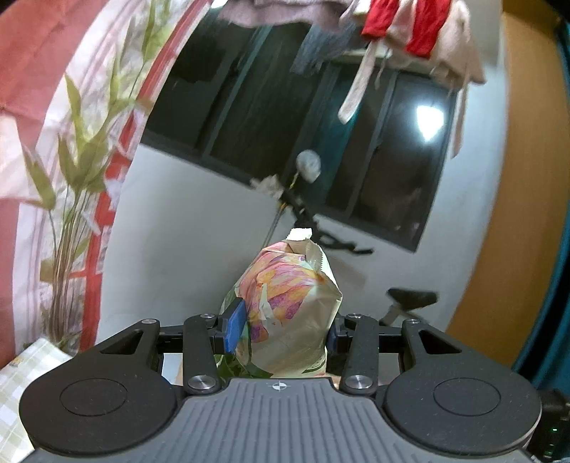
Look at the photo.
[INFO] farther from camera (the spot at (155, 254) vs the spot at (263, 225)): the spot at (263, 225)
[INFO] farther from camera (the spot at (223, 346) vs the spot at (181, 159)): the spot at (181, 159)
[INFO] farther from camera (the spot at (383, 207) vs the spot at (178, 86)): the spot at (383, 207)
[INFO] the spot at (385, 390) depth (from camera): 0.056 m
[INFO] real distance the spot at (223, 346) to the spot at (385, 390): 0.061 m
